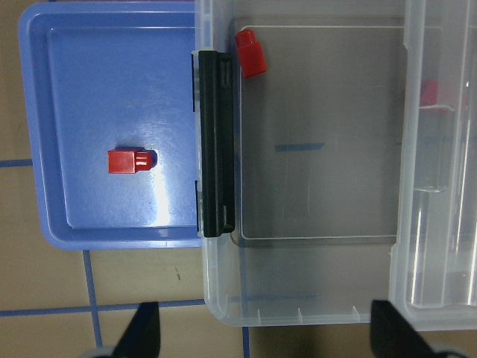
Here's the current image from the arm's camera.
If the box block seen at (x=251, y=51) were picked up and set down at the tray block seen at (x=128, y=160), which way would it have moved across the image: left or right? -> left
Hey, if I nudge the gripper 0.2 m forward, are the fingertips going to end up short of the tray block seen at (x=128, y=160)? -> Yes
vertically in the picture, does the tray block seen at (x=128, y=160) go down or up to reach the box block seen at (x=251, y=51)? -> up
